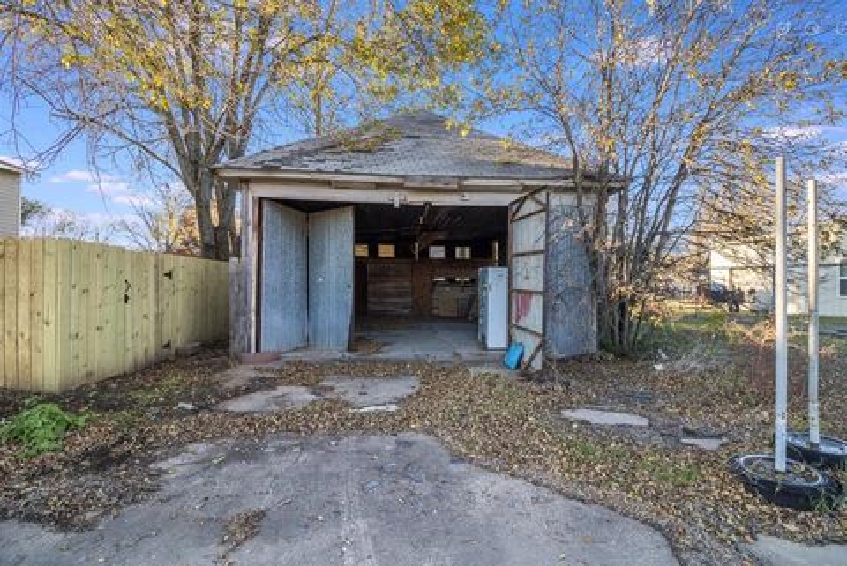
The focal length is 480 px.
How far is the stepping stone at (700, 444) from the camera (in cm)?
383.8
